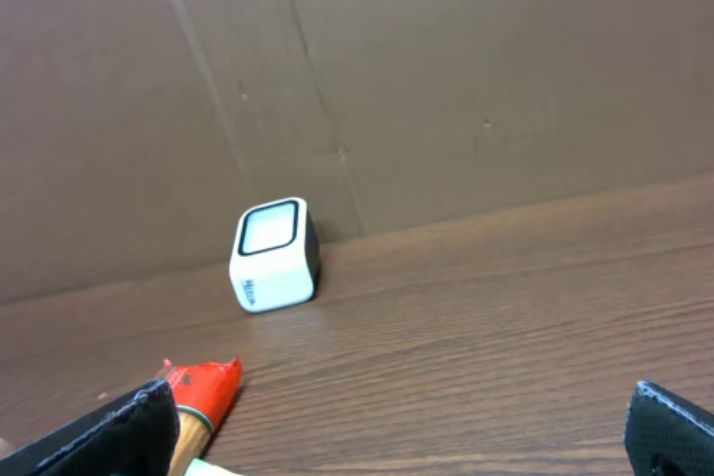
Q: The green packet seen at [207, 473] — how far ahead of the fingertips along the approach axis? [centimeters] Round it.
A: about 14 cm
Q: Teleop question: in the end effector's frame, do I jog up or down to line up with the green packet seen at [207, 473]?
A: down
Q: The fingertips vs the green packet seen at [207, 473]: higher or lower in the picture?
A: higher
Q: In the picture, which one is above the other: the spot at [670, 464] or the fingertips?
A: the fingertips
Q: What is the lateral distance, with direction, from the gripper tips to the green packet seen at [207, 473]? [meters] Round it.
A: left: 0.13 m
